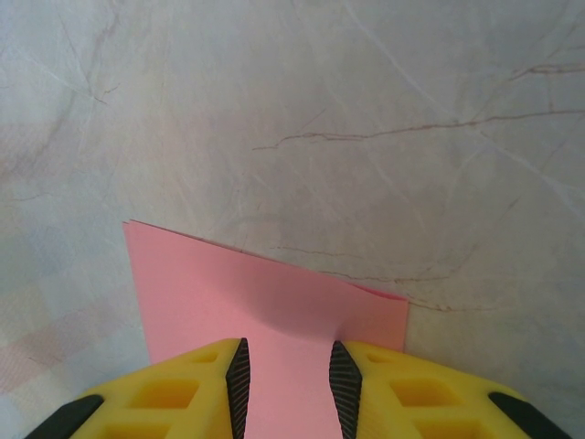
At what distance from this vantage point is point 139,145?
0.360 ft

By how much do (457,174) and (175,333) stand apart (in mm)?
110

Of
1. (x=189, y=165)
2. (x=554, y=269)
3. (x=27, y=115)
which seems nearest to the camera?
(x=554, y=269)

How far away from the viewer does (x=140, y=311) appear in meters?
0.140

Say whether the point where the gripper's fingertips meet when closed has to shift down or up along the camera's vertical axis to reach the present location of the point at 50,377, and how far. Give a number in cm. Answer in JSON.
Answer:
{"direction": "down", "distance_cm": 6.4}

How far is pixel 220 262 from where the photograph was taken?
10.6cm

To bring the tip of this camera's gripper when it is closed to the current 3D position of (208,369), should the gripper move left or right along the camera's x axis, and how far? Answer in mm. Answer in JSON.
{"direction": "left", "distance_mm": 18}

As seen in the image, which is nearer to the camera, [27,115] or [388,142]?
[388,142]

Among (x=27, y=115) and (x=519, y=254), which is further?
(x=27, y=115)

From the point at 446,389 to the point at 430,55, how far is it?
0.060 metres

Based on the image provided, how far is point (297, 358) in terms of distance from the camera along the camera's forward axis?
101 millimetres

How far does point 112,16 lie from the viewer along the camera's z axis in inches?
3.90

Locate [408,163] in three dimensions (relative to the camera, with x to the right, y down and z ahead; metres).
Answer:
(0.023, -0.011, 0.069)

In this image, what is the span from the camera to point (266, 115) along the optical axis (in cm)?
8.2

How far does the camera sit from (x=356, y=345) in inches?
3.30

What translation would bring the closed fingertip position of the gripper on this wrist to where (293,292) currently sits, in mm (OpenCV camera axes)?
(0, -16, 1)

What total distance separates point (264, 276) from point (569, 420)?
0.070 meters

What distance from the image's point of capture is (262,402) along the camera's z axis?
0.380 ft

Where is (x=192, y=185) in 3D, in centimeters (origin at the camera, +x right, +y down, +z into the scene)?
(-2.7, -1.0, 10.2)

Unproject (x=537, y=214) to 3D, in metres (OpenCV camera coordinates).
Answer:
(0.042, -0.001, 0.060)

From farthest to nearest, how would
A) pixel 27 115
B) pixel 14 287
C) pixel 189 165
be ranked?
1. pixel 14 287
2. pixel 27 115
3. pixel 189 165

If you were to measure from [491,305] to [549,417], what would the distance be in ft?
0.081

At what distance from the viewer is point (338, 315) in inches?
3.49

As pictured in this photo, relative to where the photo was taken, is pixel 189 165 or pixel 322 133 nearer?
pixel 322 133

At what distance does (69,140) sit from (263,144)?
0.288 feet

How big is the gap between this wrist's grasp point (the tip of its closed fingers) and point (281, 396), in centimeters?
2.6
